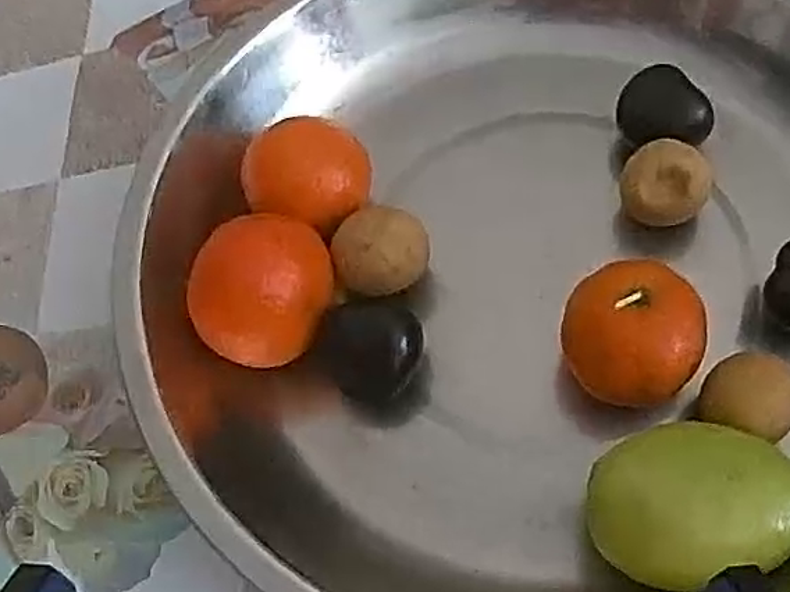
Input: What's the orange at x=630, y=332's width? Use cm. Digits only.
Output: 3.6
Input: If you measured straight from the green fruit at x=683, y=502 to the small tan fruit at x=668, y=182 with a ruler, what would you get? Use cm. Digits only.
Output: 9.4
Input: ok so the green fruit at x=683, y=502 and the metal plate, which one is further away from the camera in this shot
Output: metal plate
